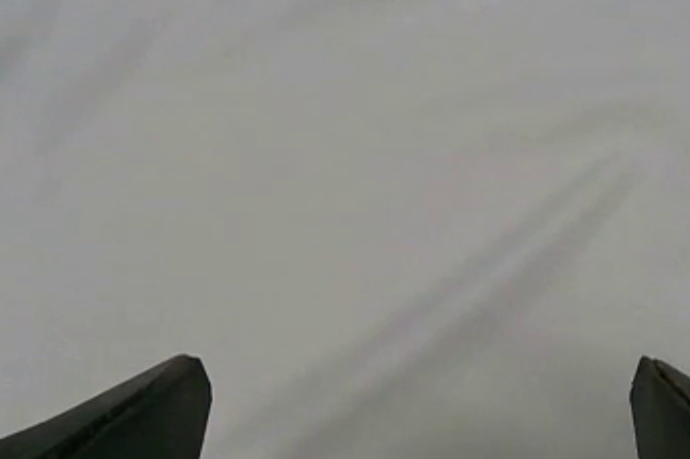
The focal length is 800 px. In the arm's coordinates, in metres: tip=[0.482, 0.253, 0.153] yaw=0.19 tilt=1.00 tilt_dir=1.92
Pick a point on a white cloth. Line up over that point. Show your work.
White cloth: at (385, 140)
Spot straight below the gripper: (525, 369)
Offset right in the picture: about -0.051 m
Offset up in the picture: about 0.084 m
Picture right, in the arm's axes = (cos(yaw), sin(yaw)) = (cos(0.19), sin(0.19)) = (0.982, 0.189)
Picture up, in the arm's axes = (-sin(yaw), cos(yaw)) = (-0.189, 0.982)
Move = offset right * picture right + offset up * picture up = -0.051 * (0.982, 0.189) + 0.084 * (-0.189, 0.982) = (-0.066, 0.073) m
Target = tip + move = (0.482, 0.253) + (-0.066, 0.073) = (0.416, 0.326) m
Distance to move = sqrt((-0.066)^2 + 0.073^2) = 0.098 m
Lined up to begin with (within 0.02 m)? 0.098 >= 0.02, so no
